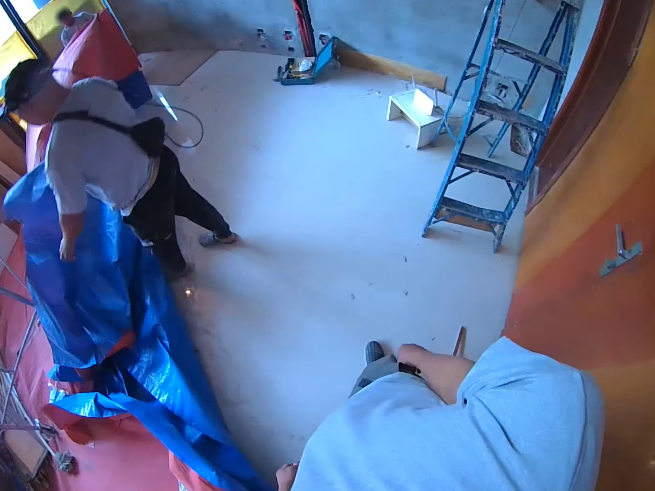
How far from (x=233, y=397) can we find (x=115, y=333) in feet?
2.605

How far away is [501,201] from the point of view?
93.29 inches

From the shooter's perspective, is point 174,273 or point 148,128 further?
point 174,273

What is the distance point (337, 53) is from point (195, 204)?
201.5 centimetres

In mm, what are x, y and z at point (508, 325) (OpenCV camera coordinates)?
(1035, 444, 1404)

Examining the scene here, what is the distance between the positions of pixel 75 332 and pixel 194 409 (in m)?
0.897

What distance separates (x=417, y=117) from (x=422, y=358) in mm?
1674

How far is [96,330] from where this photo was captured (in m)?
1.273

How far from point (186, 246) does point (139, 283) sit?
0.458 metres

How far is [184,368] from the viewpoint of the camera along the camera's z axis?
4.390ft

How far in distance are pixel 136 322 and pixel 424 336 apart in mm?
1664

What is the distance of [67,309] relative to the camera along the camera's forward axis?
1.277 metres

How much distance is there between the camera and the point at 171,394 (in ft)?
4.094

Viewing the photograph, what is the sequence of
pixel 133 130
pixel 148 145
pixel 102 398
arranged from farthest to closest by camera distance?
pixel 102 398, pixel 148 145, pixel 133 130

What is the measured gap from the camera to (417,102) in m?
1.829

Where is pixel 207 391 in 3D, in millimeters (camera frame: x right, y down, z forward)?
(-616, 776, 1331)

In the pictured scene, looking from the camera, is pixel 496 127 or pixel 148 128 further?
pixel 496 127

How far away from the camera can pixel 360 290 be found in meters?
1.748

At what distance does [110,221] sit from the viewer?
1435mm

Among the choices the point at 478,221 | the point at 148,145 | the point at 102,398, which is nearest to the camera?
the point at 148,145

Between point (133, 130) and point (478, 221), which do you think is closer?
point (133, 130)

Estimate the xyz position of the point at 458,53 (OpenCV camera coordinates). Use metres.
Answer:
(1.201, -1.673, 2.012)

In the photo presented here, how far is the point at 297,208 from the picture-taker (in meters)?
1.970
